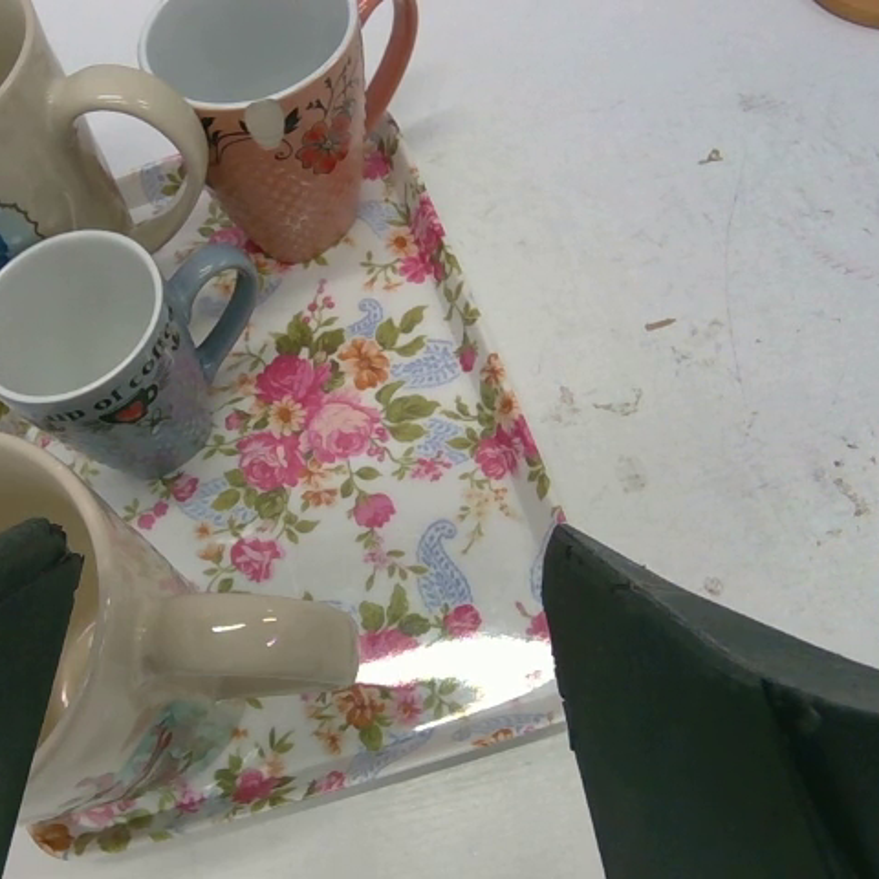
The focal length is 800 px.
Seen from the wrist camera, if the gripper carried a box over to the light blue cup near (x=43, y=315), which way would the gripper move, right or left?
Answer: Left
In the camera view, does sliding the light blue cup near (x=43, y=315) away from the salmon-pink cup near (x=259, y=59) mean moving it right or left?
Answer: Left
